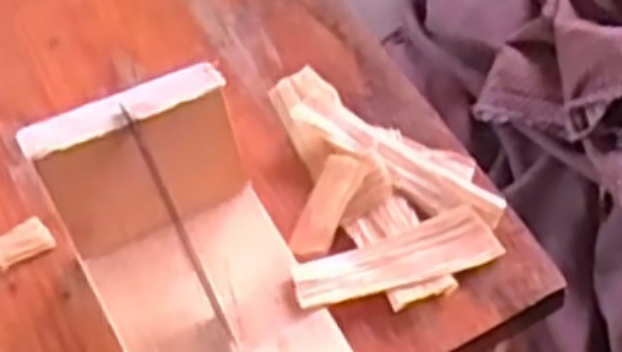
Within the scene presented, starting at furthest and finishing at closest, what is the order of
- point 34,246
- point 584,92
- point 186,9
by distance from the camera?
point 584,92
point 186,9
point 34,246

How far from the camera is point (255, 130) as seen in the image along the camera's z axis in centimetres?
49.8

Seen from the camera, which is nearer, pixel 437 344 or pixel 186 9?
pixel 437 344

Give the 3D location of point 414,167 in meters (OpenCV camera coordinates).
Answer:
(0.044, -0.004, 0.470)

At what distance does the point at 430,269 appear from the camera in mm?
442

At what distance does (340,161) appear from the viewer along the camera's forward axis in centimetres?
47.0

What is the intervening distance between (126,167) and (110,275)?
4.7 cm

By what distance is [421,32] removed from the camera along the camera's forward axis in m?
0.883

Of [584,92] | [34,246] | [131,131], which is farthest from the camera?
[584,92]

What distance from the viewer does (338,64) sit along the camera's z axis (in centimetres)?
51.6

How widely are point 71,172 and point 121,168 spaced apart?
0.019 m

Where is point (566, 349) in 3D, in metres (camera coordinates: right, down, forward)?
(0.165, 0.112, 0.704)

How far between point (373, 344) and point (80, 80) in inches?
7.85

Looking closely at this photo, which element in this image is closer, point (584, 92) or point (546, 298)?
point (546, 298)

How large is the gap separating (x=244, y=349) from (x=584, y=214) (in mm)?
391

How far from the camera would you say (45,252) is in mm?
474

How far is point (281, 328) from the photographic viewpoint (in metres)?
0.424

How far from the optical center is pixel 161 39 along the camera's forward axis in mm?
540

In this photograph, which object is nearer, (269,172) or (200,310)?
(200,310)

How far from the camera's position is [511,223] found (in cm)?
45.6

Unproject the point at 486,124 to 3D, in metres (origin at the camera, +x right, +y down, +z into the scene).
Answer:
(0.129, -0.038, 0.806)

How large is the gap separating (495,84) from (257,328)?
420 mm

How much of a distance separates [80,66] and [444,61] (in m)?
0.375
